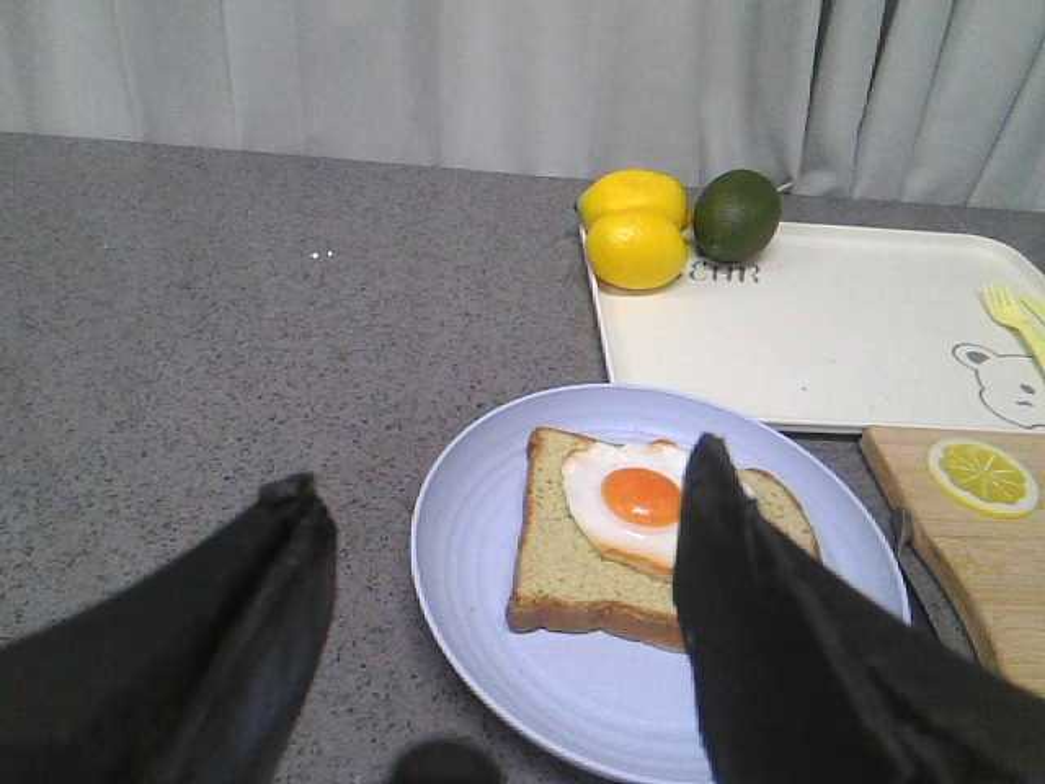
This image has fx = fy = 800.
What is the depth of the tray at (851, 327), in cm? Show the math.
Physical size ≈ 30.7 cm
Opposite edges: (600, 327), (1003, 327)
Size in the image = 1003 - 600 = 403 px
Distance from the camera = focal length · physical size / size in the image = 800 · 30.7 / 403 = 60.9 cm
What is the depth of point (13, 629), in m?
0.341
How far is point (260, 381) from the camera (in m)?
0.486
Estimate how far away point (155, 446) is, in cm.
43.4
